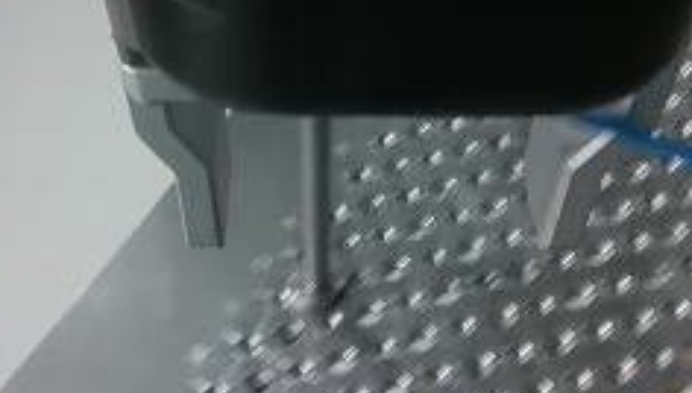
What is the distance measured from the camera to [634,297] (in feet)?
1.009

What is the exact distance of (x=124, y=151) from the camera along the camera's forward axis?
36.4 centimetres

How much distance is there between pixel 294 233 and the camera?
0.322 m

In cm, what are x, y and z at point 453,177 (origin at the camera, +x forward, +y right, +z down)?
(33.8, 4.0, -0.7)

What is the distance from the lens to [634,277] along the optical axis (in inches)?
12.30

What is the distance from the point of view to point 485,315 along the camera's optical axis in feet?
0.995

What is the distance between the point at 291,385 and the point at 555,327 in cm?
9.0

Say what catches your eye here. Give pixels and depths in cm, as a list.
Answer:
- post (315,200): 26.3 cm

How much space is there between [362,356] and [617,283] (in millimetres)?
93

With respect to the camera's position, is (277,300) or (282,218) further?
(282,218)

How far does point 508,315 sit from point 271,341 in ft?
0.266

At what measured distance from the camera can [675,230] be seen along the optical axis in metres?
0.326

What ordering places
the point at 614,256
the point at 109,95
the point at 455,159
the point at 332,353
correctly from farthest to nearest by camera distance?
the point at 109,95 → the point at 455,159 → the point at 614,256 → the point at 332,353

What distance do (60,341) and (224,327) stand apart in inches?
2.15

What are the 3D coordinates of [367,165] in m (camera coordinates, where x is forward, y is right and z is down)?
(0.341, 0.008, -0.012)

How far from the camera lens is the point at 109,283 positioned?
309mm

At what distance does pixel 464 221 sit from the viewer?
32.6cm

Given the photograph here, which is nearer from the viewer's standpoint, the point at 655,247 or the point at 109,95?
the point at 655,247
